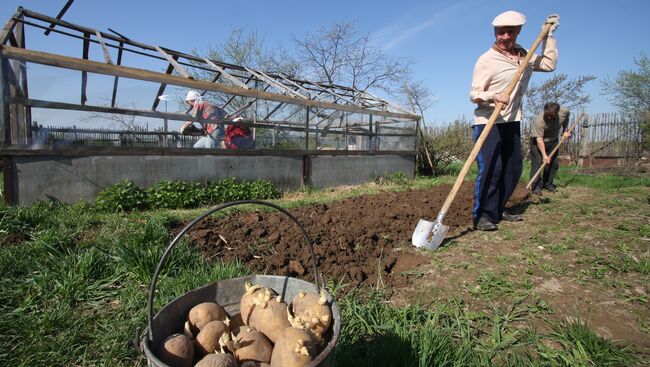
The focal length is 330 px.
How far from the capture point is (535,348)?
5.71 feet

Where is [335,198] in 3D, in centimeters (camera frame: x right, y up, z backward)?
(20, -29, -639)

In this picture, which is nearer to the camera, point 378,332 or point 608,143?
point 378,332

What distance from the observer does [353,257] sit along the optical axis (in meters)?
2.95

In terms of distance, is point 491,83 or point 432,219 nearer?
point 491,83

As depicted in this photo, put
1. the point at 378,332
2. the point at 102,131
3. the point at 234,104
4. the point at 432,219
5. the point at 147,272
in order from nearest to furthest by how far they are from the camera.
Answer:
1. the point at 378,332
2. the point at 147,272
3. the point at 432,219
4. the point at 102,131
5. the point at 234,104

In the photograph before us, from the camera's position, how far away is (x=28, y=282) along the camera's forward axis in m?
2.31

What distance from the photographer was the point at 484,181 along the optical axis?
12.2ft

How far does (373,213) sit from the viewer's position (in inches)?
180

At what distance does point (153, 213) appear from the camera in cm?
476

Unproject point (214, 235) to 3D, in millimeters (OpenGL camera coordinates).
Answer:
(-1144, -539, -3469)

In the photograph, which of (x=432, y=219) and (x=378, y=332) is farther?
(x=432, y=219)

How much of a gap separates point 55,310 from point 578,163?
53.6ft

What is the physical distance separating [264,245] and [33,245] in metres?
1.92

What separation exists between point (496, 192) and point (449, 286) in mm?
1807

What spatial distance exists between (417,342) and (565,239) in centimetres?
262

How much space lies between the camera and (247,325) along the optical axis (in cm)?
137

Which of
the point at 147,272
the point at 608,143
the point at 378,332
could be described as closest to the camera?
the point at 378,332

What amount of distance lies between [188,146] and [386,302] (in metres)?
5.31

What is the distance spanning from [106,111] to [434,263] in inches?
242

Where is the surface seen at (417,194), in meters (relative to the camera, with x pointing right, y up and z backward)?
(1.86, -0.22, -6.74)

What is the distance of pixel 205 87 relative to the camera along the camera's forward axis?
20.3 feet

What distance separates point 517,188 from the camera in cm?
686
